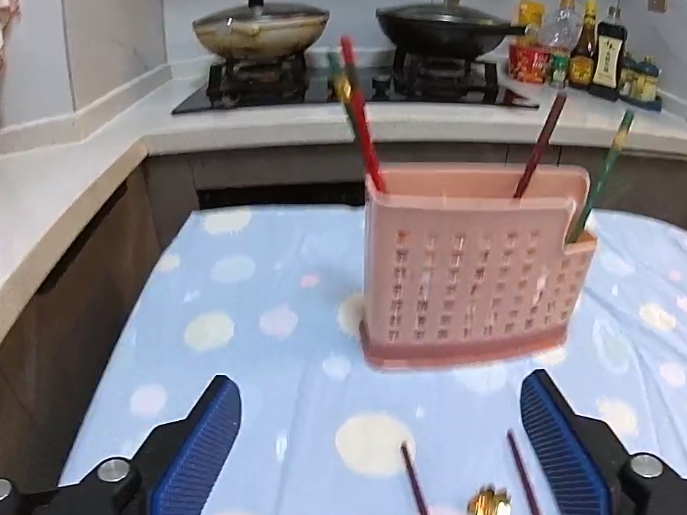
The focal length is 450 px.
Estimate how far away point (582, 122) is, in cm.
82.4
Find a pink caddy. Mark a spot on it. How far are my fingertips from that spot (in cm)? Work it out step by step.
Where the fingertips would meet: at (376, 372), depth: about 13.1 cm
Pink caddy: at (467, 266), depth: about 30.6 cm
Ahead = object depth - fingertip depth = 30.6 - 13.1 = 17.5 cm
Right of the fingertips: about 6.2 cm
Down from the fingertips: about -2.7 cm
Total distance = sqrt(ahead^2 + right^2 + down^2) = sqrt(17.5^2 + 6.2^2 + (-2.7)^2) = 18.8 cm
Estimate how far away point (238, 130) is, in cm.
72.4
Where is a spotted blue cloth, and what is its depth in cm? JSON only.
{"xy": [246, 351], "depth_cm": 35.7}
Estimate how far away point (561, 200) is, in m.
0.29
